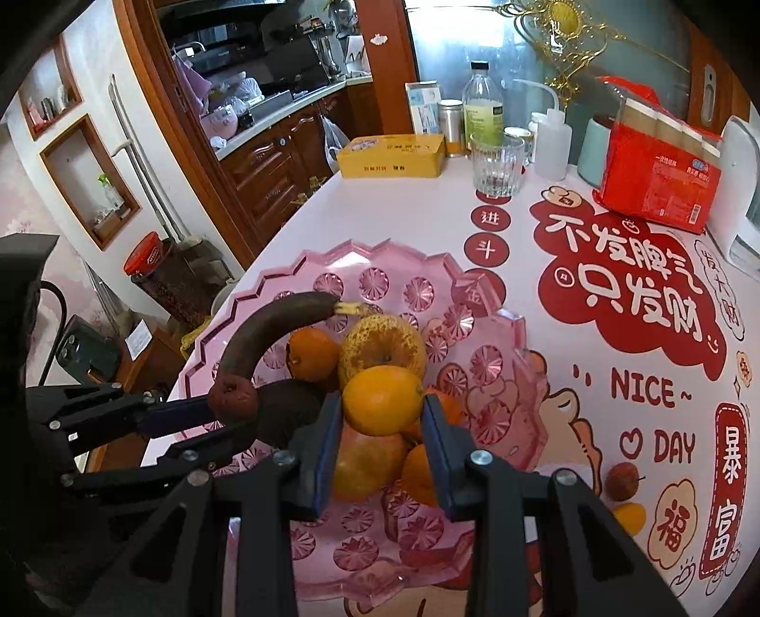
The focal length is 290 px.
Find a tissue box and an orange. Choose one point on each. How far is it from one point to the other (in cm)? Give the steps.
Tissue box: pixel (384, 155), depth ≈ 43.1 cm
Orange: pixel (384, 397), depth ≈ 11.0 cm
Difference across the image ≈ 31.7 cm
Depth difference = 43.1 − 11.0 = 32.1 cm
Straight-line distance = √(difference across the image² + depth difference²) = √(31.7² + 32.1²) = 45.1 cm
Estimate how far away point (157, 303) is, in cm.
108.9
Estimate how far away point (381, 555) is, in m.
0.134
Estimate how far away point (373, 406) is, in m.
0.109
